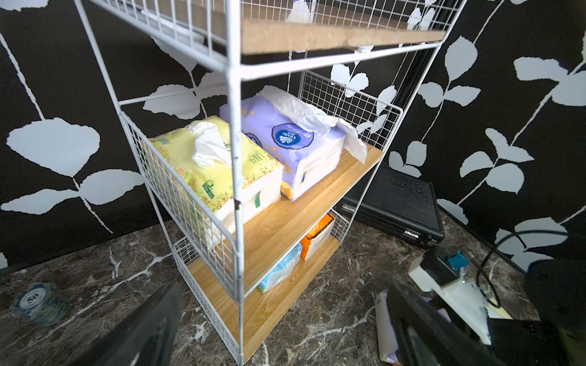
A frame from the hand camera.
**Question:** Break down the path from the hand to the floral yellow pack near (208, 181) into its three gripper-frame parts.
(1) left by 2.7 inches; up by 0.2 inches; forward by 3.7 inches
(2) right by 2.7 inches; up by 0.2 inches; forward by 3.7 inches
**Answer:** (1)

